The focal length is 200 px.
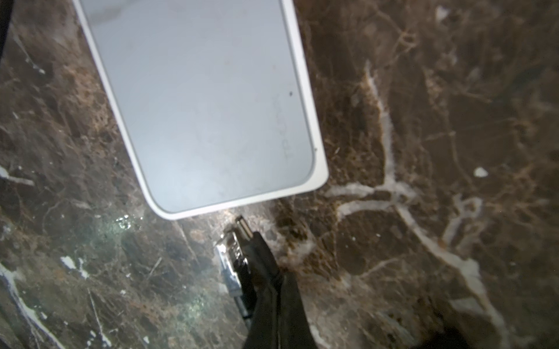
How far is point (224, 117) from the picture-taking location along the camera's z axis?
67 millimetres

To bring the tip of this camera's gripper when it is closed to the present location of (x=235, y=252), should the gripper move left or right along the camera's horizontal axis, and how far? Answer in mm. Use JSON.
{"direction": "left", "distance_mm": 20}

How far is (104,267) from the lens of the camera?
0.12 metres

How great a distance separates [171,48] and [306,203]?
0.07 m

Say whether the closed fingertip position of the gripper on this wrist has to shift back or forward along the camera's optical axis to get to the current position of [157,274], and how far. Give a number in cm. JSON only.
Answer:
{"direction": "forward", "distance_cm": 1.8}

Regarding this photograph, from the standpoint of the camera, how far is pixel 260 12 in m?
0.06

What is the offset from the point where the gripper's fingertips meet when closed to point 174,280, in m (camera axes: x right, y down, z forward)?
(-0.058, 0.007, 0.017)

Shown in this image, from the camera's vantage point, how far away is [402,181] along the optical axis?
0.08m

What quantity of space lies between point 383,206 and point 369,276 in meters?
0.03

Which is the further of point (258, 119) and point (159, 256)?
point (159, 256)

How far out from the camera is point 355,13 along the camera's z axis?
0.231 feet

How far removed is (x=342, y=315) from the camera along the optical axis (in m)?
0.10

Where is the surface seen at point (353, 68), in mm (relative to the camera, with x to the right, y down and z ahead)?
(28, -37, 74)

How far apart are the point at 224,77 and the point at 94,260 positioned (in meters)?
0.14

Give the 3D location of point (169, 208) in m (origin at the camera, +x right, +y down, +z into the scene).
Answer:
(-0.043, 0.013, 0.076)

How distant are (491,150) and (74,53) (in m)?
0.18

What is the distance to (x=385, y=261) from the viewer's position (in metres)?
0.09

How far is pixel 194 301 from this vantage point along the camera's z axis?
4.38 inches

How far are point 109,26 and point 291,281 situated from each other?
0.383 ft

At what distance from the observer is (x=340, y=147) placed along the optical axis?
3.18 inches

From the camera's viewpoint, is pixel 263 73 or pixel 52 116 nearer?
pixel 263 73

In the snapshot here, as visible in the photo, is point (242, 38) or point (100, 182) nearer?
point (242, 38)

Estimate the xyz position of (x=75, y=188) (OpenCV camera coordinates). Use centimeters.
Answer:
(-11.5, 0.8, 11.0)

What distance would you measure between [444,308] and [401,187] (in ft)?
0.19

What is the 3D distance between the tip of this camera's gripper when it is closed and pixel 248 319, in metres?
0.02
